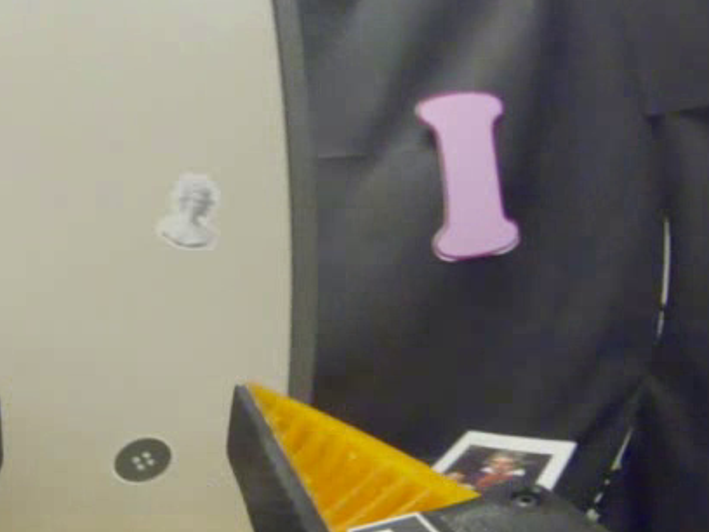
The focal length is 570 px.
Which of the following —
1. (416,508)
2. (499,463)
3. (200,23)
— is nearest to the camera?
(416,508)

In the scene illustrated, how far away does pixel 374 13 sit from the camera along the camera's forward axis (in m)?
0.864

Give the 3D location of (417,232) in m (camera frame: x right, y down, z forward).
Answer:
(0.102, -0.056, 0.884)

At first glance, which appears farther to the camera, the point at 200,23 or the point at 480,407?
the point at 480,407

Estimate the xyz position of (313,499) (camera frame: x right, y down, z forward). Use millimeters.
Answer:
(-3, 53, 105)

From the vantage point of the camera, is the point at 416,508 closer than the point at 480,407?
Yes

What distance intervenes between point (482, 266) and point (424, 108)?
0.969ft

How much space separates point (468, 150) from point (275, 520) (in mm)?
839

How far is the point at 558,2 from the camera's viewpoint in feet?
2.932

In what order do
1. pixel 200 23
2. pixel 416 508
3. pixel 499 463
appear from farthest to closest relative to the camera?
pixel 499 463 → pixel 200 23 → pixel 416 508

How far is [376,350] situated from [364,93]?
452mm

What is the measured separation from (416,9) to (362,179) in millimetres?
345

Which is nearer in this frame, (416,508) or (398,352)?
(416,508)

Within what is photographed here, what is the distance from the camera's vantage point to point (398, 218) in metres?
0.877

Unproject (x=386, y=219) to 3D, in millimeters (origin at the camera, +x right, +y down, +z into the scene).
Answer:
(51, -78, 873)

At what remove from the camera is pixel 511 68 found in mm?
887

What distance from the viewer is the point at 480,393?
936mm

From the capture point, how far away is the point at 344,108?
0.854 metres

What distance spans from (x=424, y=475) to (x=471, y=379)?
2.800 feet

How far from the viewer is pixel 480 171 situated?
0.889 metres

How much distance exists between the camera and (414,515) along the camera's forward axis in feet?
0.303

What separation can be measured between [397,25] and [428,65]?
0.090m

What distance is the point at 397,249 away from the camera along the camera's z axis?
2.884ft
